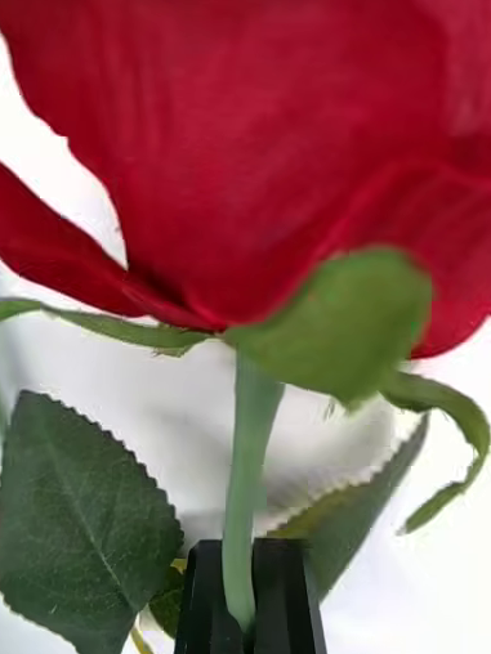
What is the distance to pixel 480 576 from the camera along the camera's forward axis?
0.440 feet

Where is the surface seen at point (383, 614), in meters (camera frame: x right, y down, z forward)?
(0.037, 0.078, 0.141)

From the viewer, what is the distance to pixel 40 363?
0.137m

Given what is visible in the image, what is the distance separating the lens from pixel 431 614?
0.139 metres

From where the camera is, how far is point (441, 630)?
5.47 inches

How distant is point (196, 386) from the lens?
0.130m

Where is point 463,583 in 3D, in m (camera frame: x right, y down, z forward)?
(0.057, 0.067, 0.135)

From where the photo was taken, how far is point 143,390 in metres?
0.137

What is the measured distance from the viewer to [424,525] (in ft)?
0.441

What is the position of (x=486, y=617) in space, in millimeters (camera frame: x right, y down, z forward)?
(63, 76, 136)

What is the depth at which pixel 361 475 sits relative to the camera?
0.407 ft

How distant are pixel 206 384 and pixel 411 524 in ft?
0.213

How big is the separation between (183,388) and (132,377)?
0.014 metres

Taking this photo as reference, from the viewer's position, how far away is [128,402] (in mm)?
140

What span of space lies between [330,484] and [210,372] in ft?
0.131
